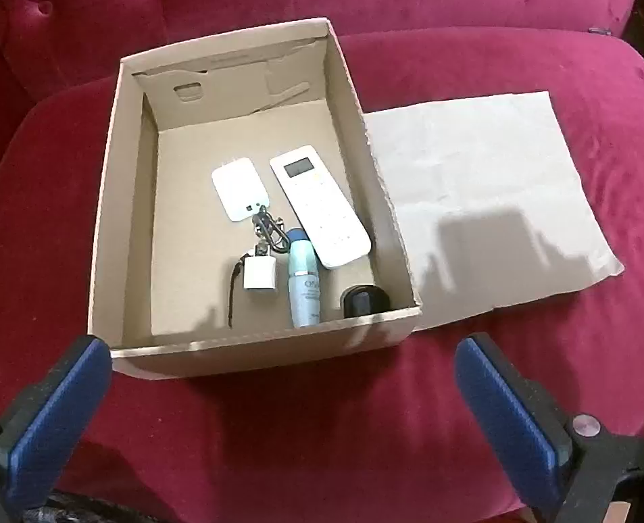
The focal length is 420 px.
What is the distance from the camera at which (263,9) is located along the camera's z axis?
479 millimetres

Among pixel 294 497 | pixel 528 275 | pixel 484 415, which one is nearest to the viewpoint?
pixel 484 415

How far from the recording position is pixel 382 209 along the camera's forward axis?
0.985ft

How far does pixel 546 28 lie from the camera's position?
0.527 m

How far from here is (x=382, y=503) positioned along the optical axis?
300 millimetres

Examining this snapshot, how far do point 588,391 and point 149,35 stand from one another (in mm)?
681

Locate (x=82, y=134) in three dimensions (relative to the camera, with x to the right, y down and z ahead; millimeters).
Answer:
(-316, -164, 465)

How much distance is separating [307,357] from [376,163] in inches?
6.20

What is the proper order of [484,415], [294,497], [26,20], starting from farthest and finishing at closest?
[26,20] → [294,497] → [484,415]

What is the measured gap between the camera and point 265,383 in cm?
33.6

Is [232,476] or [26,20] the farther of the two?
[26,20]

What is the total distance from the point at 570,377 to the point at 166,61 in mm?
495

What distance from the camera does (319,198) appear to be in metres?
0.379

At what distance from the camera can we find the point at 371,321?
0.247 metres

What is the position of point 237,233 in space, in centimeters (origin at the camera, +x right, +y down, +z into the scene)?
(-8.1, -2.6, 39.1)

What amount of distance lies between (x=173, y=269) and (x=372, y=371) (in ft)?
0.671

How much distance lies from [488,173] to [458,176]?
0.116 ft

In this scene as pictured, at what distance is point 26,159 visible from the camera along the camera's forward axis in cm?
45.4

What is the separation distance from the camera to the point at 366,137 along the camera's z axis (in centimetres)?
30.1

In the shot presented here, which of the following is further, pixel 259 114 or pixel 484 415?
pixel 259 114

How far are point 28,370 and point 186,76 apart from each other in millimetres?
348

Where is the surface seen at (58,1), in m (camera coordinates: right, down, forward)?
(-0.362, -0.355, 0.405)

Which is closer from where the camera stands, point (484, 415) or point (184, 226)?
point (484, 415)
